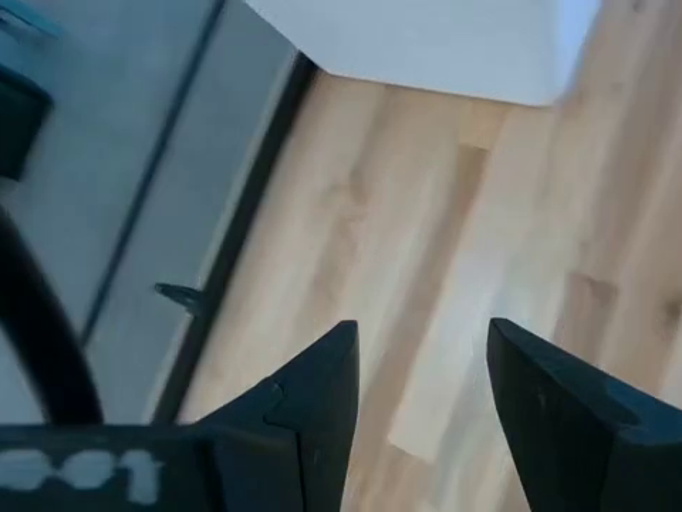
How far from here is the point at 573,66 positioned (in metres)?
0.363

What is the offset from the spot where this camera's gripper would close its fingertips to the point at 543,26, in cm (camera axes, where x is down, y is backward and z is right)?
(-16.4, -17.0, 10.6)

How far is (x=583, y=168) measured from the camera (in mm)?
358

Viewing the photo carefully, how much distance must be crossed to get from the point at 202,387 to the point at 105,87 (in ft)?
7.306

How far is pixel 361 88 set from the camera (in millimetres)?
480

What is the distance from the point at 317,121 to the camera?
498 millimetres

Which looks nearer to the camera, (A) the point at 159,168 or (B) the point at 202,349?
(B) the point at 202,349

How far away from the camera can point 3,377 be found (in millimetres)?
2113

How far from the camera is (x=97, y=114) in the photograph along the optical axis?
2259 mm

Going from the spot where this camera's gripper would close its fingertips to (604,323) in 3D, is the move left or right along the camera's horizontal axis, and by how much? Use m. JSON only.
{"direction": "right", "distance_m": 0.178}

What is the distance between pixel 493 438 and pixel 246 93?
5.673ft

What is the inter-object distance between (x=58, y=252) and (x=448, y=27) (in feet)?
7.422

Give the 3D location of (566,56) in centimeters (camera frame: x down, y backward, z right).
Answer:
(-15.0, -33.0, 17.0)

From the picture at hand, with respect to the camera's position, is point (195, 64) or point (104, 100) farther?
point (104, 100)

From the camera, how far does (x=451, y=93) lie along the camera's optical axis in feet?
1.391

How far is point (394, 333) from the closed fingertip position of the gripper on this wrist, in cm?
30.4

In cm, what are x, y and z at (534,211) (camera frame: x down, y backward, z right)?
(-3.7, -37.0, 16.2)

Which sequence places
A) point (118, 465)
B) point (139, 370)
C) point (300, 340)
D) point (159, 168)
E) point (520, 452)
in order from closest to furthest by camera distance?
point (118, 465)
point (520, 452)
point (300, 340)
point (139, 370)
point (159, 168)

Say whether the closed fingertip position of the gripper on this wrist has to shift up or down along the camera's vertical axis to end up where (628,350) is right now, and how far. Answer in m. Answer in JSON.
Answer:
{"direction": "down", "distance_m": 0.049}

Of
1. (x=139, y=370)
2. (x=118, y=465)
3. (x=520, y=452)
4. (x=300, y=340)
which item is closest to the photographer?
(x=118, y=465)

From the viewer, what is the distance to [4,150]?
2.346 meters

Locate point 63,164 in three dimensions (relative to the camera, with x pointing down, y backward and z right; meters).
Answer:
(-0.431, -2.295, -1.300)

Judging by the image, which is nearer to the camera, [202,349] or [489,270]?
[489,270]

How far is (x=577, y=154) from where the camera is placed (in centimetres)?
36.3

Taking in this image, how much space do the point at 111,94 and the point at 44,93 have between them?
1.581ft

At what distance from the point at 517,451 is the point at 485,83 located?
35.6cm

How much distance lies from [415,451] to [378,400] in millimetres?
52
